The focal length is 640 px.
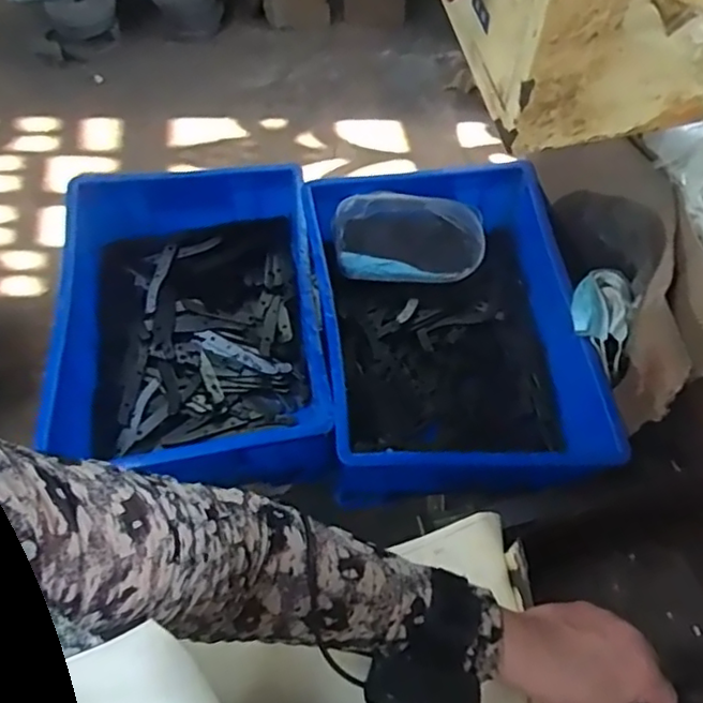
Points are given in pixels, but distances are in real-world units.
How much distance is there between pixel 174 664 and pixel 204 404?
1.596 ft

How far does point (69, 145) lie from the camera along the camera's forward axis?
1.844 metres

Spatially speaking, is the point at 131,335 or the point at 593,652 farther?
the point at 131,335

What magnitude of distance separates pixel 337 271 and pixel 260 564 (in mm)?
528

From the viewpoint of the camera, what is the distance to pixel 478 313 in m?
0.848

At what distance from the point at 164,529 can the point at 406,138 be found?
5.767 ft

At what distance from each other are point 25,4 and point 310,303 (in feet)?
6.124

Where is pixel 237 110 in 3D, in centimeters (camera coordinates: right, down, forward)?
(-35.9, -75.7, 201.6)

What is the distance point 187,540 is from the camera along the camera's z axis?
1.116 ft

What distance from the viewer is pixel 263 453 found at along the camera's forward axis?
662 millimetres

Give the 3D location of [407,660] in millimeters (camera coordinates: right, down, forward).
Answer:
(37, 202, 419)

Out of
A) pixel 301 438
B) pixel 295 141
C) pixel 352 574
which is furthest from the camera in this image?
pixel 295 141

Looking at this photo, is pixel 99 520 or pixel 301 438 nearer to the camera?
pixel 99 520

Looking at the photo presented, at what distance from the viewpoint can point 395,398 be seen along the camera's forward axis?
79.4 cm

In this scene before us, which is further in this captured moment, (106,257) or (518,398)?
(106,257)

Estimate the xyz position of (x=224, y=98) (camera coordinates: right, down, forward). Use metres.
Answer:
(-0.400, -0.798, 2.019)

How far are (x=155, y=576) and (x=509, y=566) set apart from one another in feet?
1.112

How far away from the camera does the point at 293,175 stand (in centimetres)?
85.5

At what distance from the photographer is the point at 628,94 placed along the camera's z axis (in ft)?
1.495

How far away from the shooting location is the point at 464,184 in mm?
833

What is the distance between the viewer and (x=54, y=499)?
0.281m

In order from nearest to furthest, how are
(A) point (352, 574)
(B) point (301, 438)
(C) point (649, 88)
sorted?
(A) point (352, 574), (C) point (649, 88), (B) point (301, 438)

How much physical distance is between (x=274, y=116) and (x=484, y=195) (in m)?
1.252
